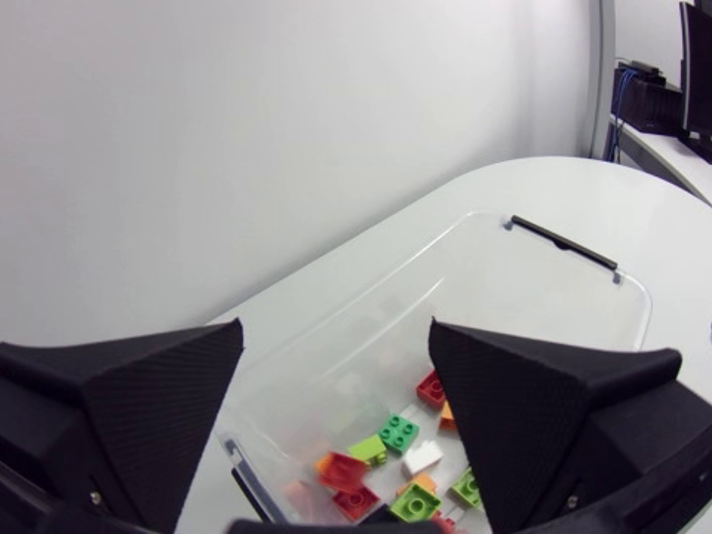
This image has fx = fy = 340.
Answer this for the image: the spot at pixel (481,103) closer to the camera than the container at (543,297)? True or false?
false
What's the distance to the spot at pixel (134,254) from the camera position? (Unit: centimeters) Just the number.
36.3
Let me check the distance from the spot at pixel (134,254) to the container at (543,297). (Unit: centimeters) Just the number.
46.7
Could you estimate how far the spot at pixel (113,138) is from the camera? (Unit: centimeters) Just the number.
28.4
